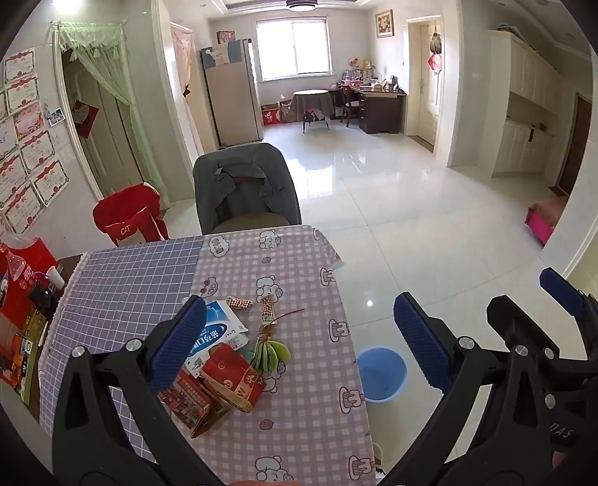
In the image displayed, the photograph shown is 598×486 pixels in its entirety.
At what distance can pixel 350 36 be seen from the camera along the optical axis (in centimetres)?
346.1

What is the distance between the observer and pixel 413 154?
110.89 inches

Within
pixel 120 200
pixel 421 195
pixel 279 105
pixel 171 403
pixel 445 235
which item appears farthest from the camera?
pixel 279 105

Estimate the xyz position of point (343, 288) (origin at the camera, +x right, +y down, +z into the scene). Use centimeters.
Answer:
(26.6, 35.4, 136.7)

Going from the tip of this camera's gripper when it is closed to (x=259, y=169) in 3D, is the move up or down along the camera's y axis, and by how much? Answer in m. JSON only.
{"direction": "up", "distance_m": 0.349}

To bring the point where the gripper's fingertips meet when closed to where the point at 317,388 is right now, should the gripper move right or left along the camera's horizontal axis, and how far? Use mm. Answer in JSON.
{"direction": "right", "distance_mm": 31}

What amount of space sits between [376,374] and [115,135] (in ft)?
9.069

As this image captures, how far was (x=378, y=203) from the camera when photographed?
2.005 meters

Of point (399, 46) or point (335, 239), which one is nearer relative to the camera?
point (335, 239)

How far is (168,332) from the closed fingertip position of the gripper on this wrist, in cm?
7.6

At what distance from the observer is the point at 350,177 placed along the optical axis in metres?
2.405

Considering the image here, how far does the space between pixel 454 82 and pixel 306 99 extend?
2.303 meters

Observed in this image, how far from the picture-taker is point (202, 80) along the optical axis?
8.800 feet

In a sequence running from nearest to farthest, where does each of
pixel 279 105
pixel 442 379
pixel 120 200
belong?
pixel 442 379, pixel 120 200, pixel 279 105

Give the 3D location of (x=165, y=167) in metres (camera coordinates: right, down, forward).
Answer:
(-1.417, -0.666, 2.071)

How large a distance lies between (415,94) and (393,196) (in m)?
2.348

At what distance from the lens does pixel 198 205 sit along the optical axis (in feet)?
3.882

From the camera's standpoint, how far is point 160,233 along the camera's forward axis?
1074 millimetres

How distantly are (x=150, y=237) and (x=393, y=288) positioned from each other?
4.658 feet

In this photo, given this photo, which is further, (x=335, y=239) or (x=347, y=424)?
(x=335, y=239)

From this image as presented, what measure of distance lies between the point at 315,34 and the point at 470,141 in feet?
11.839

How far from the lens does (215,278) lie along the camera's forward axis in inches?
22.68

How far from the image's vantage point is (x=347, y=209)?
1976mm

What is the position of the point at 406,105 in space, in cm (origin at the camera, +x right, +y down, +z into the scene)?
(175.2, -206.1, 311.3)

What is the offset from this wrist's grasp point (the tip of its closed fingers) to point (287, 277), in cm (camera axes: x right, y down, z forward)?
(-3.1, 8.3, 43.4)

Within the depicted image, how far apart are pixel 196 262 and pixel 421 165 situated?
110.55 inches

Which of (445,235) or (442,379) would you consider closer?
(442,379)
